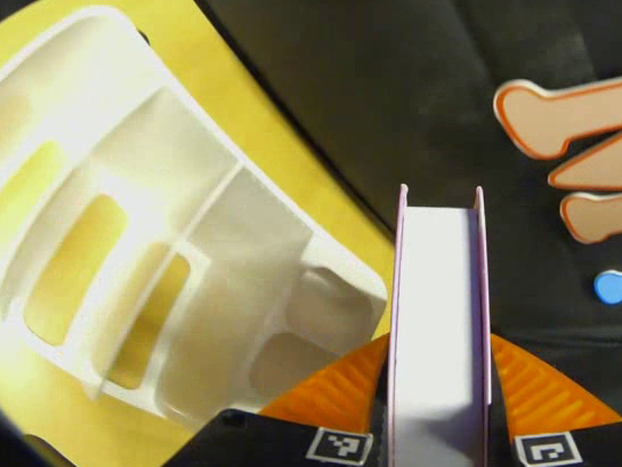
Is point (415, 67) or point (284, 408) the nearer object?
point (284, 408)

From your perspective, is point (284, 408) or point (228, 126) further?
point (228, 126)

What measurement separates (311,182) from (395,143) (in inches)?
6.85

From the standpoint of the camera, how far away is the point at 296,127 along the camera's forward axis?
0.548m

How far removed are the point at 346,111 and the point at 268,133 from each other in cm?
13.9

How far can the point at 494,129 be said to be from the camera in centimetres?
33.7

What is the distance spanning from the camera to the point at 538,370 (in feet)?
0.317

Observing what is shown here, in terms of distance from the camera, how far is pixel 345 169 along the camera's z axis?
54.8 cm

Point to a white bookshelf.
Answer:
(150,225)

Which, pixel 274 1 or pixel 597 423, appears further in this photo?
pixel 274 1

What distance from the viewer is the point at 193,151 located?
0.259 meters

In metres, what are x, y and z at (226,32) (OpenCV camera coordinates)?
(-0.146, -0.302, 0.438)

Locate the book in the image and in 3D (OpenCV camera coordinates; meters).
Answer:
(438, 338), at (0.041, 0.043, 0.117)

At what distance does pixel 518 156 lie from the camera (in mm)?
350

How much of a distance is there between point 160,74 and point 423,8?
0.792 feet

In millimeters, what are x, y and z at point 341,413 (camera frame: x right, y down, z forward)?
(4, 58, 94)

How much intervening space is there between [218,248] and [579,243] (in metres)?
0.495

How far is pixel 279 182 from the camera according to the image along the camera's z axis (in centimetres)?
52.6

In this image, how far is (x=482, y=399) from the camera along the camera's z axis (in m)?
0.099
